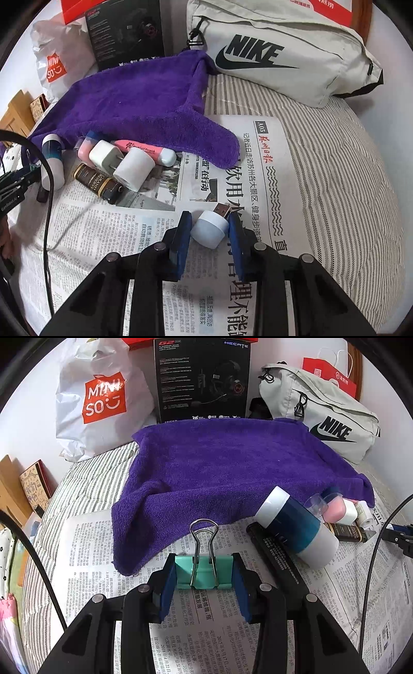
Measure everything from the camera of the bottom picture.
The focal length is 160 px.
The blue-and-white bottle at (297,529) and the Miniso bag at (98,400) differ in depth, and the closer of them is the blue-and-white bottle.
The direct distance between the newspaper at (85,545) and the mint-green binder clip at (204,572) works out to 13 cm.
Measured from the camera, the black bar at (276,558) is 11 cm away.
